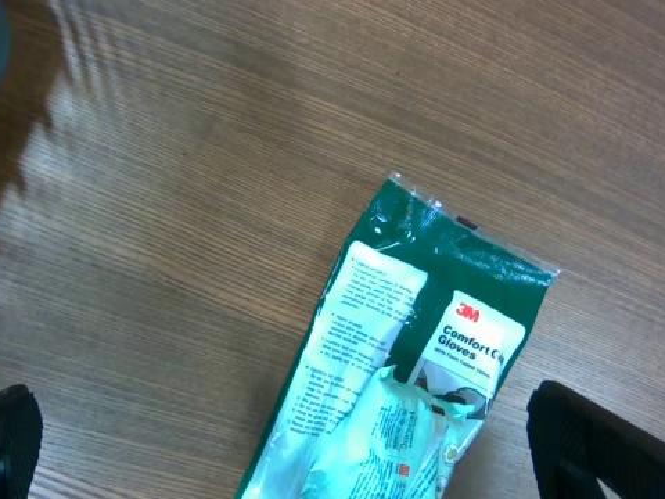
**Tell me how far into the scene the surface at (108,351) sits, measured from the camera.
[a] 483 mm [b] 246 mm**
[b]

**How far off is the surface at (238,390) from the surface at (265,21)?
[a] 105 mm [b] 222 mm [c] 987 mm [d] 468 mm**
[b]

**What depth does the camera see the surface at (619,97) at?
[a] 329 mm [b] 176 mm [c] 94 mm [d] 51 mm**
[a]

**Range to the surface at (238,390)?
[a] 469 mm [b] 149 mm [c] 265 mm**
[c]

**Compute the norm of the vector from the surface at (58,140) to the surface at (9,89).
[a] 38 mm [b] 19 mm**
[a]

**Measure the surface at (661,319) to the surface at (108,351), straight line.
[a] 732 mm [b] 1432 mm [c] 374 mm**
[c]

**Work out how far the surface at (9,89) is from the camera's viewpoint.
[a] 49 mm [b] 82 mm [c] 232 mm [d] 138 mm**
[c]

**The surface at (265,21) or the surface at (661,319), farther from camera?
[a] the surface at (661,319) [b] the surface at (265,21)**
[a]

